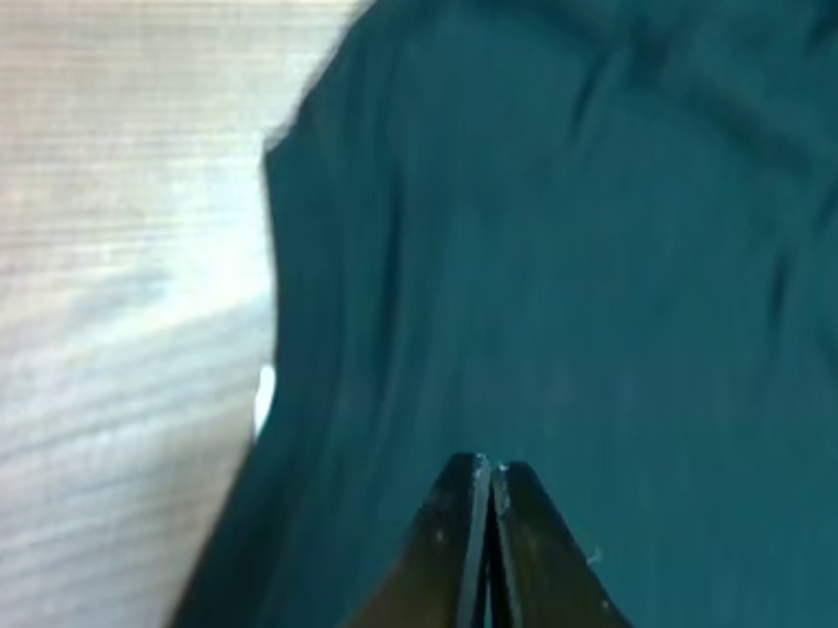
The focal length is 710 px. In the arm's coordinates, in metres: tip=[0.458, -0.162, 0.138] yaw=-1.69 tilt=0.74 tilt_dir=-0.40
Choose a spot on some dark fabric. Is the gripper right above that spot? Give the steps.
Dark fabric: at (755, 237)
Where the gripper would land: (381, 448)
Error right in the image ≈ 0.142 m
Error up in the image ≈ 0.081 m
Image right, in the arm's axes = (cos(yaw), sin(yaw)) = (cos(-1.69), sin(-1.69)) = (-0.119, -0.993)
Image up, in the arm's axes = (-sin(yaw), cos(yaw)) = (0.993, -0.119)
Move = error right · image right + error up · image up = 0.142 · (-0.119, -0.993) + 0.081 · (0.993, -0.119) = (0.064, -0.151) m
New position = tip + move = (0.458, -0.162) + (0.064, -0.151) = (0.522, -0.313) m
Length of the move = √(0.064² + (-0.151)²) = 0.164 m
Lined up (within 0.02 m)? 0.164 ≥ 0.02, so no
